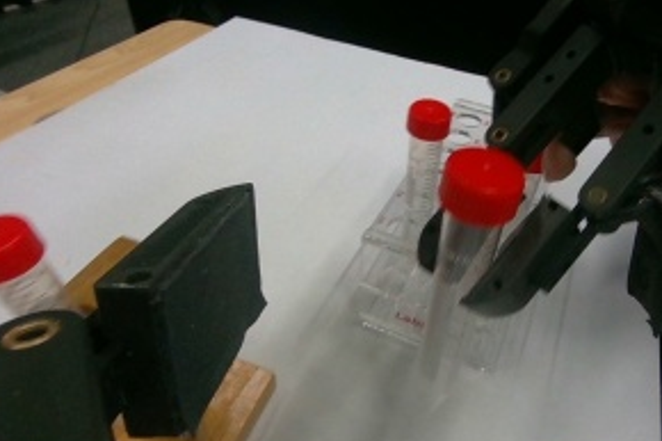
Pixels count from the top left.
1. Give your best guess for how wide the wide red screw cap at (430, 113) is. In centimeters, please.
roughly 2.0 centimetres
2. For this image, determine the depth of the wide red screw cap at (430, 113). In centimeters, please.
Maybe 23.1 centimetres.
